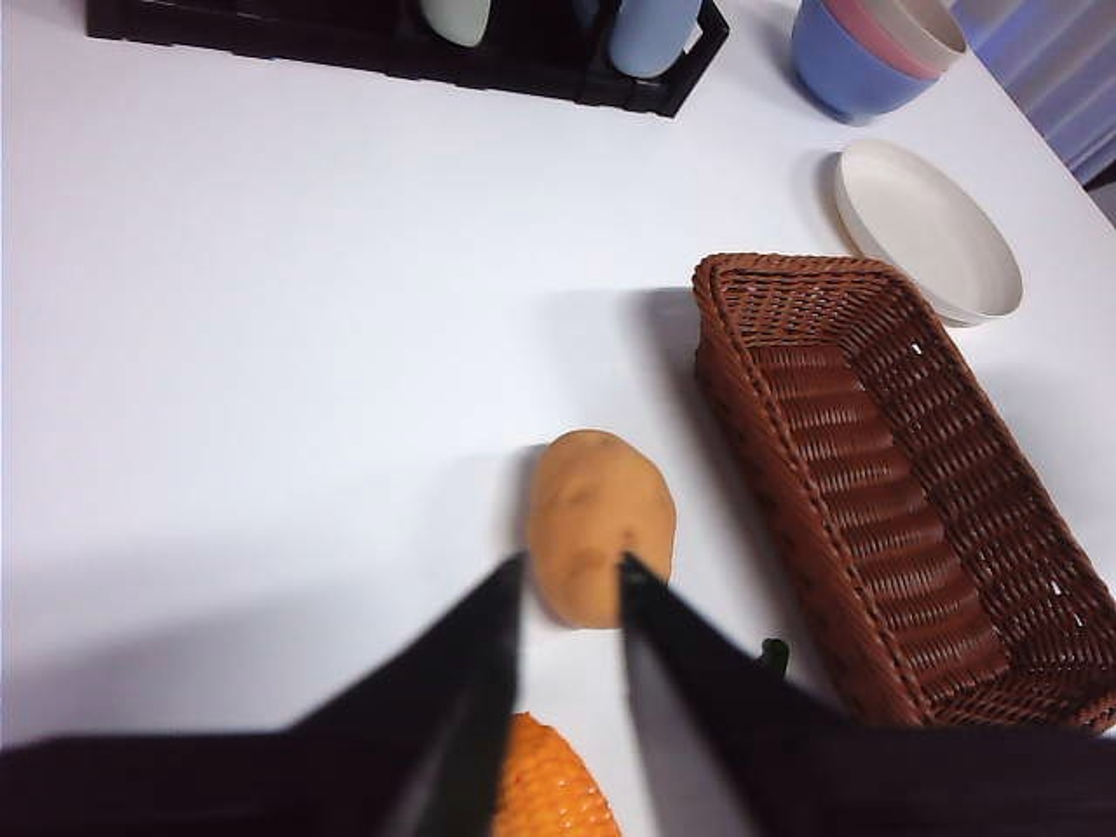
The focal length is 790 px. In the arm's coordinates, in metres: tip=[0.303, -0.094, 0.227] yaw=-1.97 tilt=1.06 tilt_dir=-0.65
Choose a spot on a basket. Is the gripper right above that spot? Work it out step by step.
Basket: pixel (794, 265)
Spot straight below the gripper: (335, 815)
Gap right in the image ≈ 0.186 m
Gap up in the image ≈ 0.275 m
Image right, in the arm's axes = (cos(yaw), sin(yaw)) = (cos(-1.97), sin(-1.97)) = (-0.389, -0.921)
Image up, in the arm's axes = (-sin(yaw), cos(yaw)) = (0.921, -0.389)
Move = gap right × image right + gap up × image up = 0.186 × (-0.389, -0.921) + 0.275 × (0.921, -0.389) = (0.181, -0.278) m
Goal = tip + move = (0.303, -0.094) + (0.181, -0.278) = (0.484, -0.372) m
Length of the move = √(0.181² + (-0.278)²) = 0.332 m
Lined up (within 0.02 m)? 0.332 ≥ 0.02, so no
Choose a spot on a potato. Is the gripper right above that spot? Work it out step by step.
Potato: pixel (602, 525)
Spot straight below the gripper: (335, 815)
Gap right in the image ≈ 0.077 m
Gap up in the image ≈ 0.101 m
Image right, in the arm's axes = (cos(yaw), sin(yaw)) = (cos(-1.97), sin(-1.97)) = (-0.389, -0.921)
Image up, in the arm's axes = (-sin(yaw), cos(yaw)) = (0.921, -0.389)
Move = gap right × image right + gap up × image up = 0.077 × (-0.389, -0.921) + 0.101 × (0.921, -0.389) = (0.063, -0.110) m
Goal = tip + move = (0.303, -0.094) + (0.063, -0.110) = (0.366, -0.204) m
Length of the move = √(0.063² + (-0.110)²) = 0.127 m
Lined up (within 0.02 m)? 0.127 ≥ 0.02, so no
